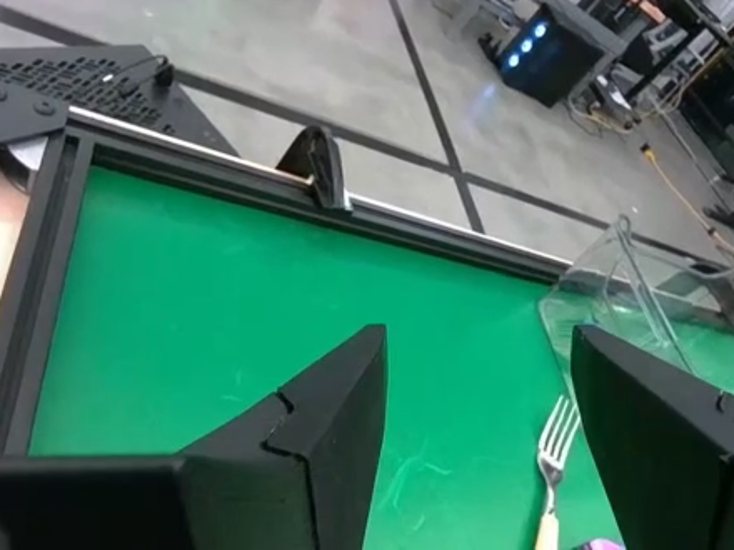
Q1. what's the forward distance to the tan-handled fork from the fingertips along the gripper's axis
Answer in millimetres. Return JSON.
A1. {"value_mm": 239}

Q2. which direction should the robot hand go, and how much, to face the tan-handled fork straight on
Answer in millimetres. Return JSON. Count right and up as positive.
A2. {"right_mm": 89, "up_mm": -199}

